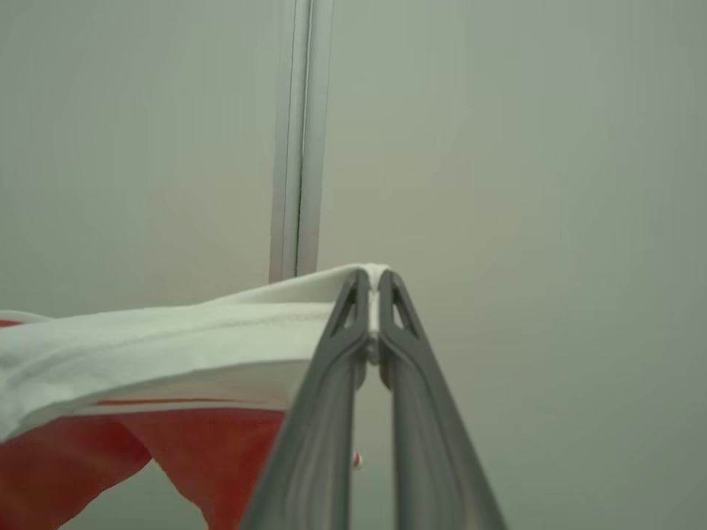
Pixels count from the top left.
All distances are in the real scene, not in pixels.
The distance separating pixel (619, 160) and pixel (637, 347) is roughly 26.8 centimetres.
The range from the camera to pixel (619, 160) is 47.2 centimetres.
Of pixel (25, 302) and pixel (638, 441), the one with the larger depth is pixel (25, 302).
The distance from the camera to pixel (490, 152) comes out to 49.3 centimetres.
In camera coordinates, pixel (637, 347) has a depth of 48.4 centimetres.
Going straight from pixel (490, 221) to pixel (638, 441) covers 39.1 centimetres.
